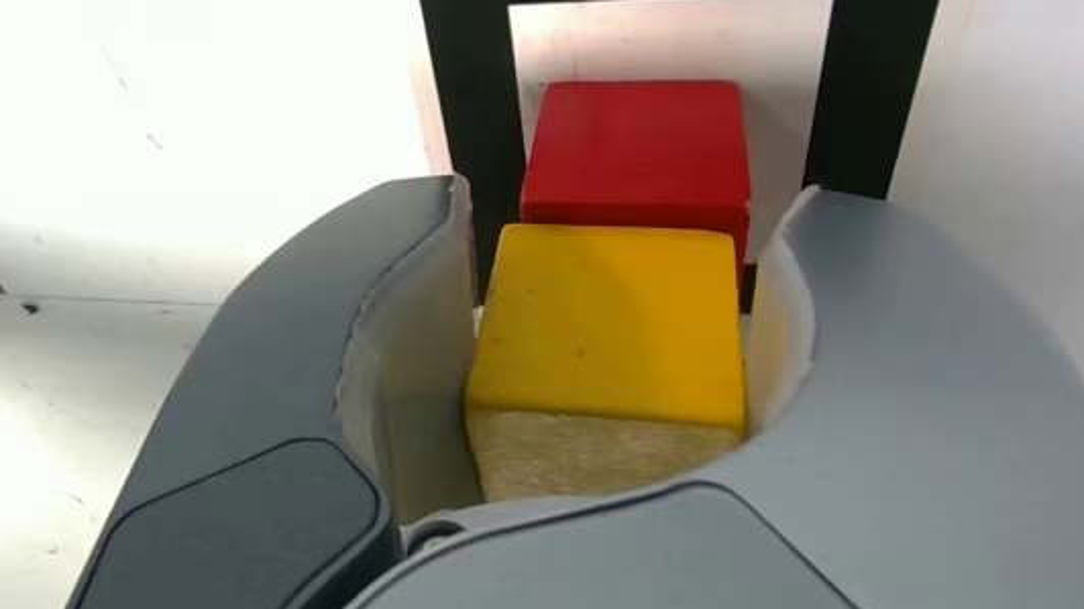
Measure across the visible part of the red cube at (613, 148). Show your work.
Physical size ≈ 4.1 cm
Endpoints: (537, 132), (748, 177)
Size in the image = √((748 - 537)² + (177 - 132)²) = 216 px
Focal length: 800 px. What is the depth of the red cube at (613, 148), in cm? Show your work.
Depth = focal length × physical size / size in the image = 800 × 4.1 / 216 = 15.2 cm
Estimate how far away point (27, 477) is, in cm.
35.9
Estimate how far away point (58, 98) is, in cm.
19.9
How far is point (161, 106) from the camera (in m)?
0.194
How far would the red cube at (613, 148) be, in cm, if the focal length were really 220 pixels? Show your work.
Depth = focal length × physical size / size in the image = 220 × 4.1 / 216 = 4.2 cm
